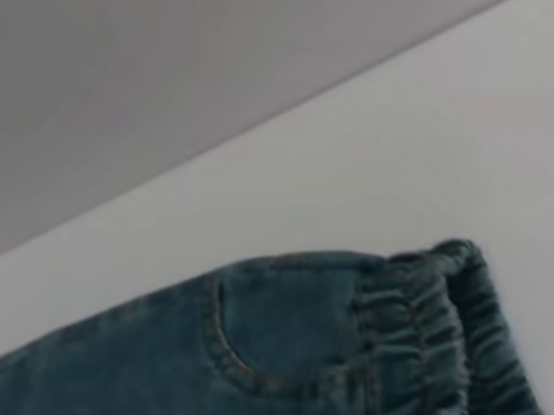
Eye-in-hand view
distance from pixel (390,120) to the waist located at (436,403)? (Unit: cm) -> They're about 17 cm apart.
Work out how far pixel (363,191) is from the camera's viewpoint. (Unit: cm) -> 45 cm.
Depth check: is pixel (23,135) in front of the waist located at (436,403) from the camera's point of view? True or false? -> false
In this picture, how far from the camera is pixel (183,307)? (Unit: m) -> The depth is 0.44 m.
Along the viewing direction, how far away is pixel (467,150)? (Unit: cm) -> 43 cm, roughly.
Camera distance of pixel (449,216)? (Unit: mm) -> The camera is 410 mm from pixel (449,216).
